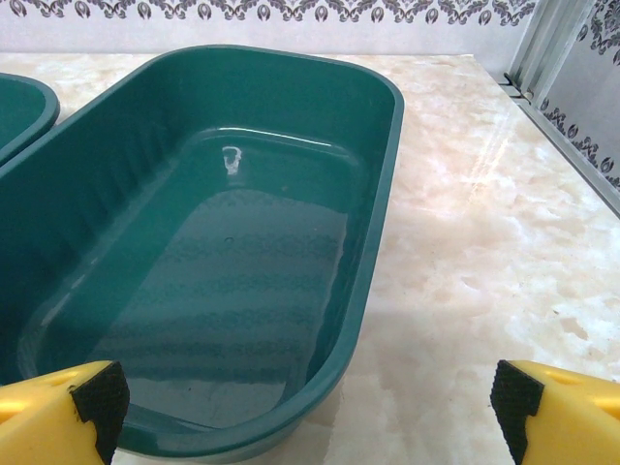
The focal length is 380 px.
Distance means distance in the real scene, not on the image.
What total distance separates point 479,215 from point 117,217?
0.754ft

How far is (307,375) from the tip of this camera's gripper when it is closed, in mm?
82

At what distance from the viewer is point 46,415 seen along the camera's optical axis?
6.7cm

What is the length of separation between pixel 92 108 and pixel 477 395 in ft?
0.78

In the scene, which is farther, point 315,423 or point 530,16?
point 530,16

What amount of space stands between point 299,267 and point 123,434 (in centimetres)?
12.9

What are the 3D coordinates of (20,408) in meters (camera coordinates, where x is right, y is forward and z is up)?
(-0.052, 0.068, -0.031)

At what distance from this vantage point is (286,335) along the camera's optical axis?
18.5 centimetres

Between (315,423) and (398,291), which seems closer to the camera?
(315,423)

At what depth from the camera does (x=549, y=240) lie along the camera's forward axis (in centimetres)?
24.2

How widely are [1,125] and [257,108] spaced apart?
0.17 metres

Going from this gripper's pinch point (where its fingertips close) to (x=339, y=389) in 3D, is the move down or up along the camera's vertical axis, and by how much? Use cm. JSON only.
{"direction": "down", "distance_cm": 3.4}

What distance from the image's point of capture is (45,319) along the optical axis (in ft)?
0.60

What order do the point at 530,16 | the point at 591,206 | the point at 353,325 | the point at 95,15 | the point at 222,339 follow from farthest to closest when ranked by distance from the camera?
1. the point at 530,16
2. the point at 95,15
3. the point at 591,206
4. the point at 222,339
5. the point at 353,325

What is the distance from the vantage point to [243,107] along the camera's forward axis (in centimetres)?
28.3

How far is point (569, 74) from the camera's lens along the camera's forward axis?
0.41 m

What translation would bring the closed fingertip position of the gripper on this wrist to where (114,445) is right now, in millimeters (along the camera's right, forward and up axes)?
(-46, -5, -13)

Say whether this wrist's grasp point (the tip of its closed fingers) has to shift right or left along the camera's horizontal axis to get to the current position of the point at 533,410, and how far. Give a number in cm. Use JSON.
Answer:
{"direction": "right", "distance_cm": 4.6}

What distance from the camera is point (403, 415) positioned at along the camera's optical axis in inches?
6.49

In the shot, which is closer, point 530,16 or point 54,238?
point 54,238

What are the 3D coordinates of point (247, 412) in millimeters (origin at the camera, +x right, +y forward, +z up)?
(-26, 160, -74)

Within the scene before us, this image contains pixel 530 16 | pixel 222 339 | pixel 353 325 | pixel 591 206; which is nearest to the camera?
pixel 353 325

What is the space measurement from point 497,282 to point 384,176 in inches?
4.00

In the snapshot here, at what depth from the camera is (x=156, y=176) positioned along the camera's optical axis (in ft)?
0.84

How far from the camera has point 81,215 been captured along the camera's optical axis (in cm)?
20.3

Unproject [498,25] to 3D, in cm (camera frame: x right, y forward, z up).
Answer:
(21.0, 42.1, 23.6)

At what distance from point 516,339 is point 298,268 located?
11.9 cm
